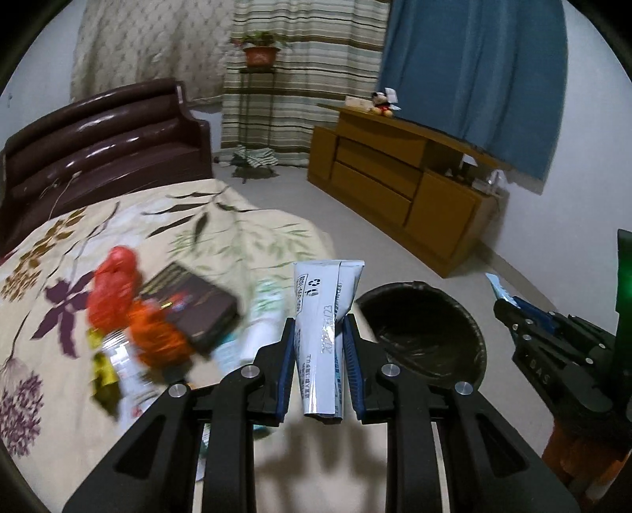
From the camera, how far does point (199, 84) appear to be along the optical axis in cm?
158.6

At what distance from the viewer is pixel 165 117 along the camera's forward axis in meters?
1.527

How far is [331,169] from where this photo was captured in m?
1.681

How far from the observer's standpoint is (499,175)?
3.876 feet

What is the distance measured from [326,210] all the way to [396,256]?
1.958ft

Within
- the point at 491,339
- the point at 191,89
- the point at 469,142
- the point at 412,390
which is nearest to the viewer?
the point at 412,390

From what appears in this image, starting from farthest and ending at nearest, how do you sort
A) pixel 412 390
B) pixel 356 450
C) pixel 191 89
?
pixel 191 89 → pixel 356 450 → pixel 412 390

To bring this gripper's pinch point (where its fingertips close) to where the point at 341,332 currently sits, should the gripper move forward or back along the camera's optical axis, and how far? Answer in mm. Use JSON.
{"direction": "back", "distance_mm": 19}

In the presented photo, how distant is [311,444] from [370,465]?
44 mm

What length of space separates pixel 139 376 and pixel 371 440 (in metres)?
0.165

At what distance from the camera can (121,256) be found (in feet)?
0.599

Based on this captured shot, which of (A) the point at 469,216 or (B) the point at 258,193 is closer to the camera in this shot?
(A) the point at 469,216

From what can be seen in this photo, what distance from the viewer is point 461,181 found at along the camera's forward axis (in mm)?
1052

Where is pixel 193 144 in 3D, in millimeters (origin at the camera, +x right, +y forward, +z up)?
(-988, 1537, 945)

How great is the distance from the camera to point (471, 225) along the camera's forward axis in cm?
102.6

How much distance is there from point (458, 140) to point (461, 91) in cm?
37.4

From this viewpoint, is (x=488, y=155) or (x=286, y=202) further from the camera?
(x=286, y=202)

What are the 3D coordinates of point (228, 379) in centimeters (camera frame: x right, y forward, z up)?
(-3.1, 7.2, -3.9)

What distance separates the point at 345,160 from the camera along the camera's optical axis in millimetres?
1546

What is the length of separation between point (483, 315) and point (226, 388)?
1355 millimetres

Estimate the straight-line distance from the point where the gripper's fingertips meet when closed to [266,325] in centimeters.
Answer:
5.5

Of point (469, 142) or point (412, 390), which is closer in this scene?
point (412, 390)

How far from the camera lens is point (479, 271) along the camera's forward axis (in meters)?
1.351

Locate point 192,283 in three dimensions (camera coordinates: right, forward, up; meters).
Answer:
(-0.114, 0.196, -0.017)

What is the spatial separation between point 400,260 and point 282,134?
5.090 feet

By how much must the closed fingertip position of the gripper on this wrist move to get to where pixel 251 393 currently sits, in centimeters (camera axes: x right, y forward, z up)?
(-2.2, -6.1, -0.7)

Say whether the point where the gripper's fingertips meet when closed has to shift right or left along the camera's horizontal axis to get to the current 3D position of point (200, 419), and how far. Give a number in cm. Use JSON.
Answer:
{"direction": "left", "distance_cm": 4.0}
